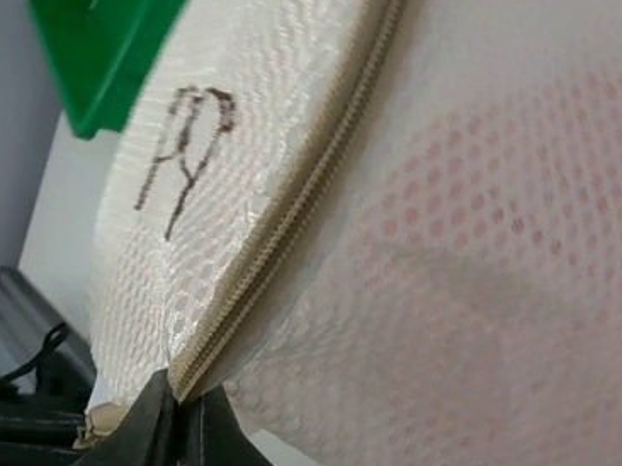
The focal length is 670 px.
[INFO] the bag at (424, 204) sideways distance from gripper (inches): right: 2
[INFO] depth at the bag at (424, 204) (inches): 5
